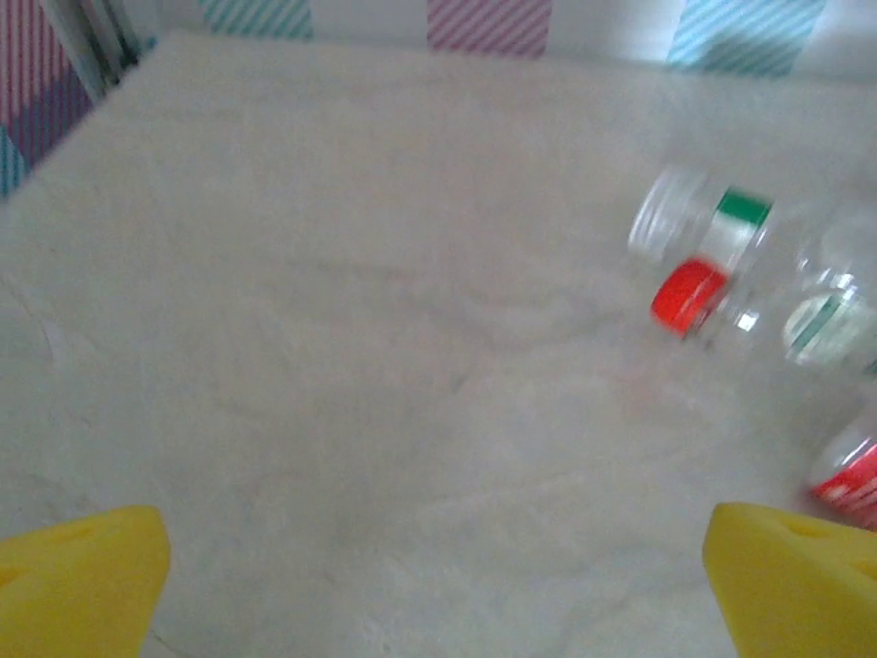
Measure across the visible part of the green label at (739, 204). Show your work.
Physical size ~ 1.8 cm
Edge pixels: (722, 198), (767, 215)
Size in pixels = sqrt((767 - 722)**2 + (215 - 198)**2) = 48 px
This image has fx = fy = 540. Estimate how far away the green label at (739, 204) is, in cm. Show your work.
Distance from the camera = focal length * physical size / size in pixels = 540 * 1.8 / 48 = 20.2 cm
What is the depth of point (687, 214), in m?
0.224
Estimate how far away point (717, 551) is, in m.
0.090
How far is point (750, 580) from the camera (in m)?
0.081
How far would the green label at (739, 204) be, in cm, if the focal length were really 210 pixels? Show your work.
Distance from the camera = focal length * physical size / size in pixels = 210 * 1.8 / 48 = 7.9 cm
